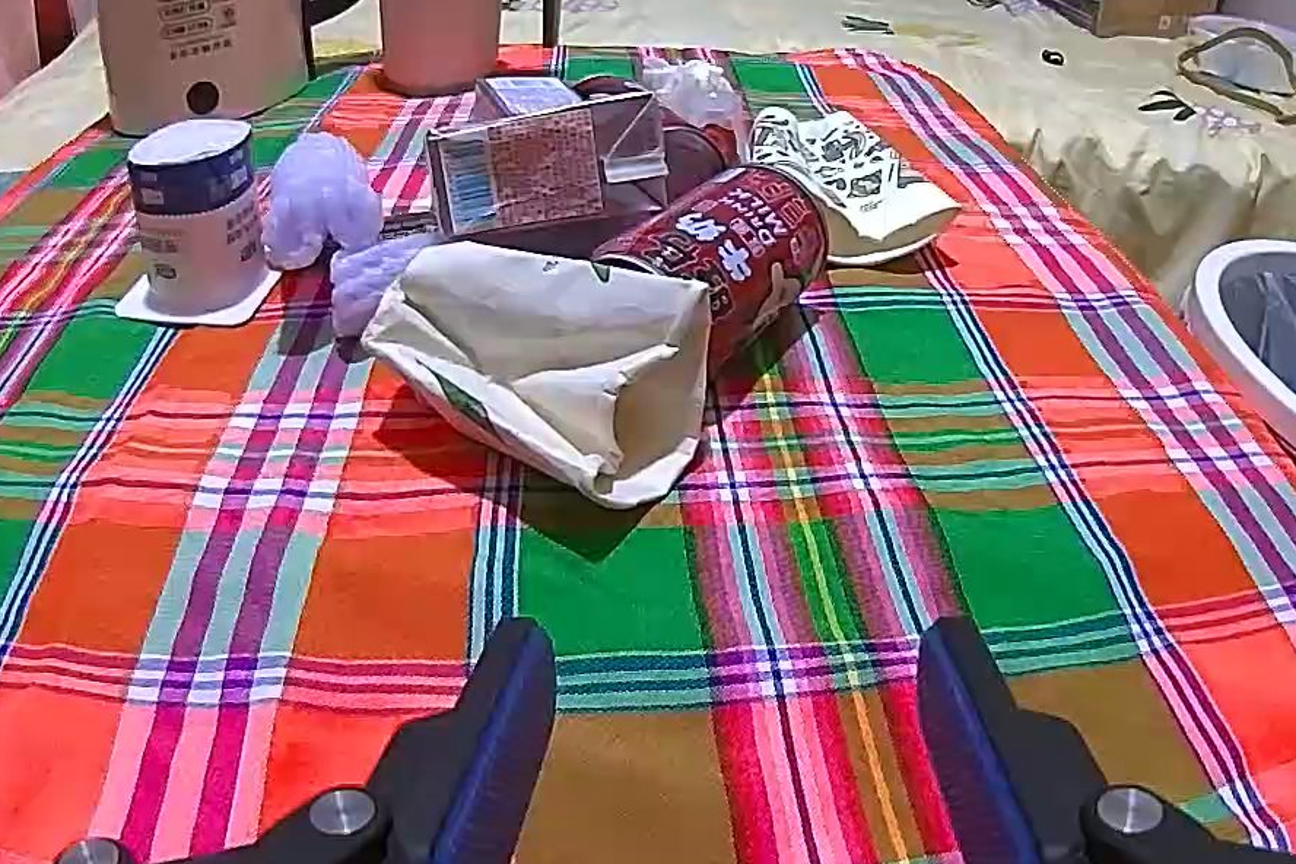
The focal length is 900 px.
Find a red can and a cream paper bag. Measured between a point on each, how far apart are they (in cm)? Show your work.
Red can: pixel (718, 266), depth: about 25.4 cm
Cream paper bag: pixel (543, 368), depth: about 23.2 cm
Gap across the image: about 5.4 cm
Depth gap = 25.4 - 23.2 = 2.2 cm
Straight-line distance = sqrt(gap across the image^2 + depth gap^2) = sqrt(5.4^2 + 2.2^2) = 5.8 cm
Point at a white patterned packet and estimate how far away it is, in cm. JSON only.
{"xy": [857, 186], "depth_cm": 36.8}
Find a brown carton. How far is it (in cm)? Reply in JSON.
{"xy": [536, 171], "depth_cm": 25.6}
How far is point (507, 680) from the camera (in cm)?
9.9
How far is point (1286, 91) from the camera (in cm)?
111.4
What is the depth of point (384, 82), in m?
0.507
